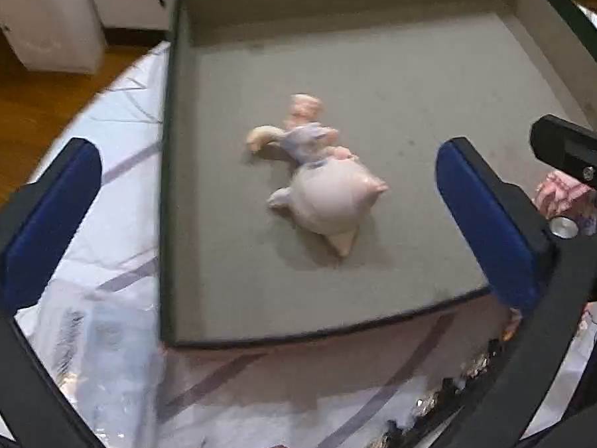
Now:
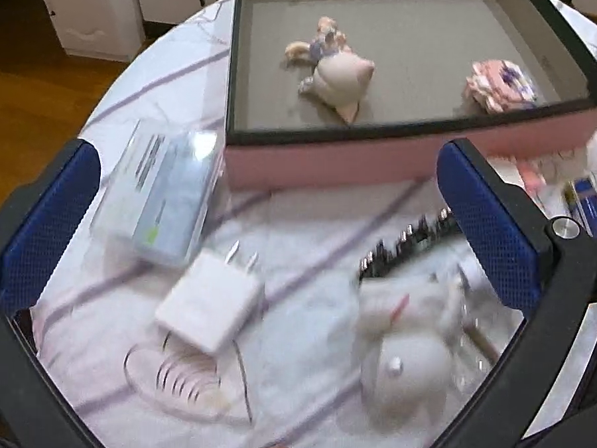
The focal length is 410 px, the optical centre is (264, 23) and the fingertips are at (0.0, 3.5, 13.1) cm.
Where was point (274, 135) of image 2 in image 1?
[234, 343]
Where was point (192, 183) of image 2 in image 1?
[132, 369]
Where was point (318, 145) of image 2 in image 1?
[297, 340]
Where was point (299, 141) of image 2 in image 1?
[267, 340]
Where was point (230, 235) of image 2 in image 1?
[193, 423]
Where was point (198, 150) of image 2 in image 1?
[131, 325]
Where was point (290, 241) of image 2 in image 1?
[274, 426]
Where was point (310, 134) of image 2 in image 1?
[283, 335]
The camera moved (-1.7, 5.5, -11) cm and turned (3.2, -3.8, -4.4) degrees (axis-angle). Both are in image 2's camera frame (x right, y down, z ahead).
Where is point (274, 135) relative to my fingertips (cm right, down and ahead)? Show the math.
In image 1: (234, 343)
Lens distortion: too large to triangulate
Depth: about 21.5 cm
Right of the camera = (x - centre x) * depth / focal length = (274 - 264) * 21.5 / 410 = 0.5 cm
Down from the camera = (y - centre y) * depth / focal length = (135 - 23) * 21.5 / 410 = 5.9 cm
From the fingertips = (right, down, depth) - fingertips = (0.5, 5.9, 21.5) - (0.0, 3.5, 13.1) = (0.5, 2.4, 8.4) cm
If I closed now, would that point be between the fingertips? no
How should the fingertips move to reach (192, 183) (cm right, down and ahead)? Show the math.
In image 1: (132, 369)
Lens distortion: too large to triangulate
Depth: about 21.8 cm
Right of the camera: about -4.1 cm
Down from the camera: about 9.1 cm
From the fingertips = (right, down, depth) - fingertips = (-4.1, 9.1, 21.8) - (0.0, 3.5, 13.1) = (-4.1, 5.6, 8.7) cm
If I closed now, would that point be between the fingertips? no
